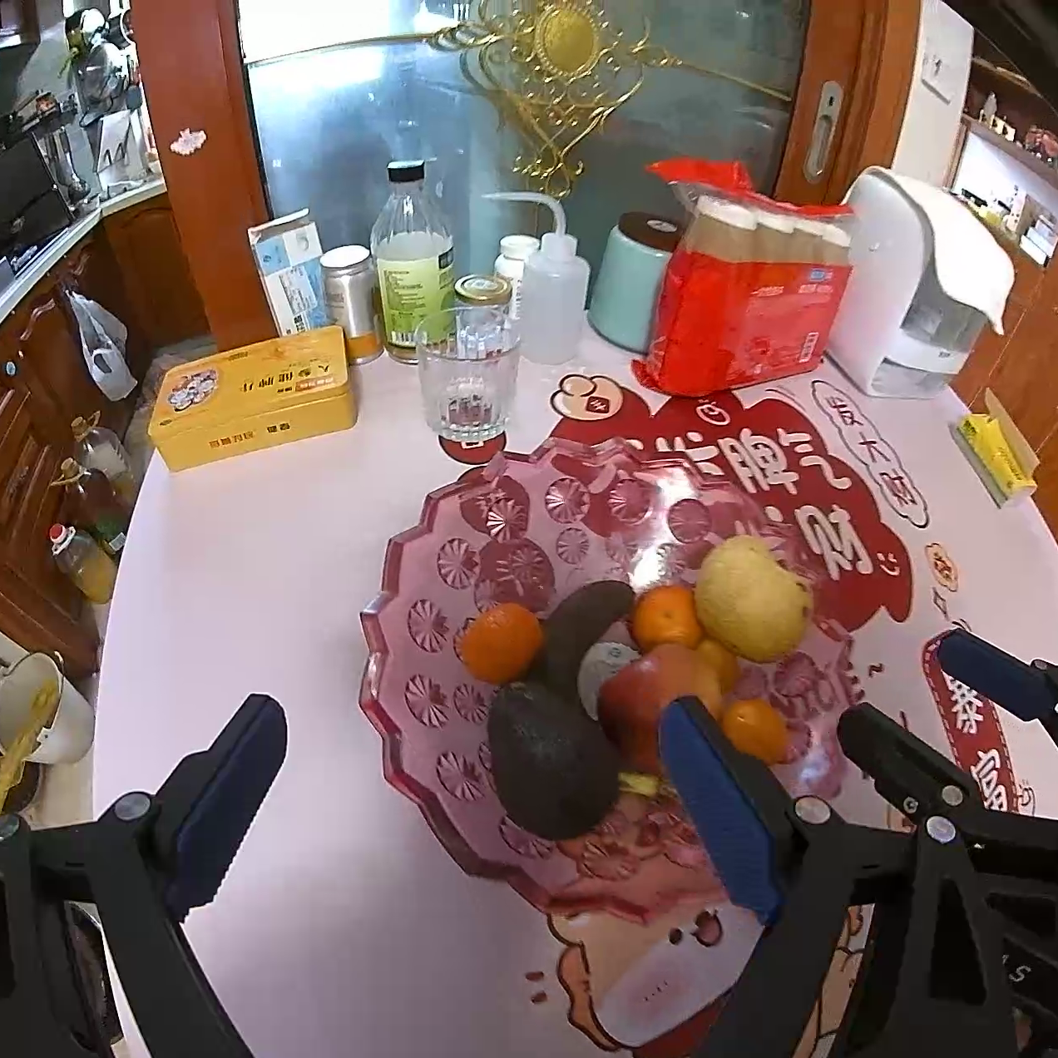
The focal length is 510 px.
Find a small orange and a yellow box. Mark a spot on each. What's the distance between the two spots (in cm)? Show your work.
Small orange: pixel (504, 636), depth ~ 26.2 cm
Yellow box: pixel (273, 392), depth ~ 38.5 cm
Difference in the image plane ~ 25.3 cm
Depth difference = 38.5 - 26.2 = 12.3 cm
Total distance = sqrt(difference in the image plane**2 + depth difference**2) = sqrt(25.3**2 + 12.3**2) = 28.1 cm
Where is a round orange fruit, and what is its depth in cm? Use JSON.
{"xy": [753, 726], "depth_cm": 22.3}
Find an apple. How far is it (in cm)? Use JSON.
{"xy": [670, 674], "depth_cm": 24.0}
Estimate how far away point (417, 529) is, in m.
0.285
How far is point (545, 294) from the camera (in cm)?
41.8
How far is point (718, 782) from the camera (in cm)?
8.1
